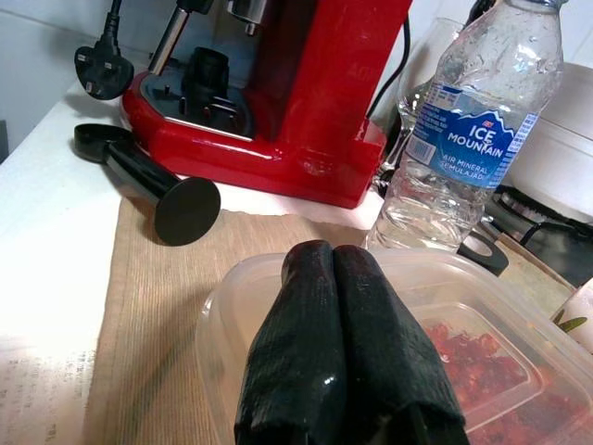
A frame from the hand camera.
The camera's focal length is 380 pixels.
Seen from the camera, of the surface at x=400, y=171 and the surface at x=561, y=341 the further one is the surface at x=400, y=171.
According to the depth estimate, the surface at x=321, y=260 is 9 cm from the camera.
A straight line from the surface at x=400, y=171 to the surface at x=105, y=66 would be 26 cm long.
